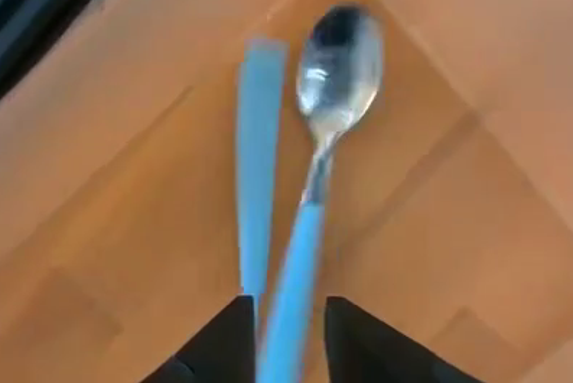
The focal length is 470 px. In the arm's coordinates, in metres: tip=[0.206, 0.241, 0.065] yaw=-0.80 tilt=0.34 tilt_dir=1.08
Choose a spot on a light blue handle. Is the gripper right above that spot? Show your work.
Light blue handle: at (290, 311)
Where the gripper would land: (294, 281)
Offset right in the image ≈ -0.001 m
Offset up in the image ≈ -0.011 m
Image right, in the arm's axes = (cos(yaw), sin(yaw)) = (cos(-0.80), sin(-0.80)) = (0.697, -0.717)
Image up, in the arm's axes = (-sin(yaw), cos(yaw)) = (0.717, 0.697)
Move = offset right × image right + offset up × image up = -0.001 × (0.697, -0.717) + (-0.011) × (0.717, 0.697) = (-0.009, -0.007) m
New position = tip + move = (0.206, 0.241) + (-0.009, -0.007) = (0.197, 0.234) m
Distance to move = √((-0.009)² + (-0.007)²) = 0.011 m
Lined up (within 0.02 m)? 0.011 < 0.02, so yes
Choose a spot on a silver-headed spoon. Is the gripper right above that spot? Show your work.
Silver-headed spoon: at (338, 83)
Where the gripper would land: (294, 281)
Offset right in the image ≈ 0.015 m
Offset up in the image ≈ 0.070 m
Image right, in the arm's axes = (cos(yaw), sin(yaw)) = (cos(-0.80), sin(-0.80)) = (0.697, -0.717)
Image up, in the arm's axes = (-sin(yaw), cos(yaw)) = (0.717, 0.697)
Move = offset right × image right + offset up × image up = 0.015 × (0.697, -0.717) + 0.070 × (0.717, 0.697) = (0.061, 0.038) m
New position = tip + move = (0.206, 0.241) + (0.061, 0.038) = (0.267, 0.279) m
Distance to move = √(0.061² + 0.038²) = 0.072 m
Lined up (within 0.02 m)? 0.072 ≥ 0.02, so no
